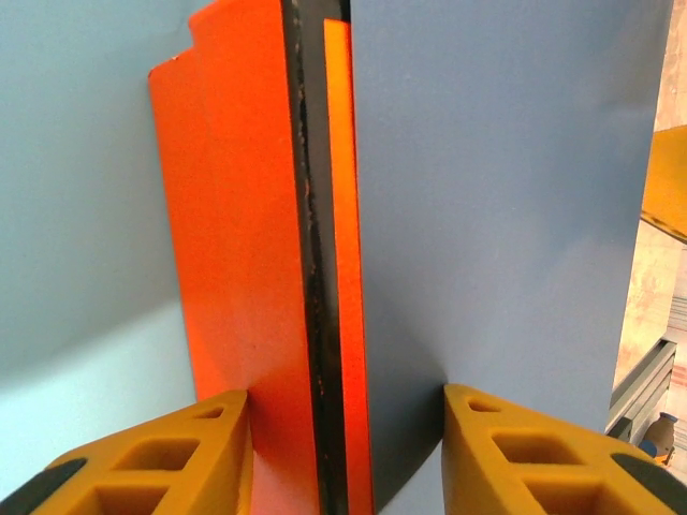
1. depth check: the gift box at pixel (248,215) vs the spot at (482,383), which is farther
spot at (482,383)
2. Calculate the distance from the spot at (184,60) to the gift box at pixel (248,215). Answer in m.
0.036
3. Of the spot at (393,309) and the spot at (685,263), which sits deeper in the scene?
spot at (685,263)
4. From the camera, how far is the spot at (369,175) (m)?
0.064
5. What distance separates the spot at (417,118) from the camera (m)?
0.068
6. i need the depth for the spot at (184,60)
Answer in m.
0.080
